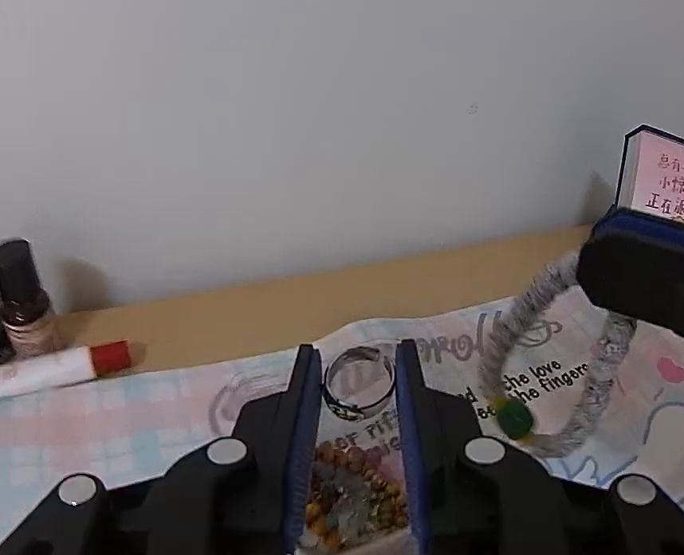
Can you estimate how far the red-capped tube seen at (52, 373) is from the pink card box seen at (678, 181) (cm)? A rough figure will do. 52cm
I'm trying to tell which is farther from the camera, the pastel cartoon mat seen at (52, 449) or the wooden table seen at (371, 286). The wooden table
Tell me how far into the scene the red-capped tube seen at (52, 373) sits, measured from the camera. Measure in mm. 265mm
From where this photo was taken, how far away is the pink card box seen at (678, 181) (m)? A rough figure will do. 0.37m
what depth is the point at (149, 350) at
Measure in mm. 312mm
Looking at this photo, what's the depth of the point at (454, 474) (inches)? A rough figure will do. 3in
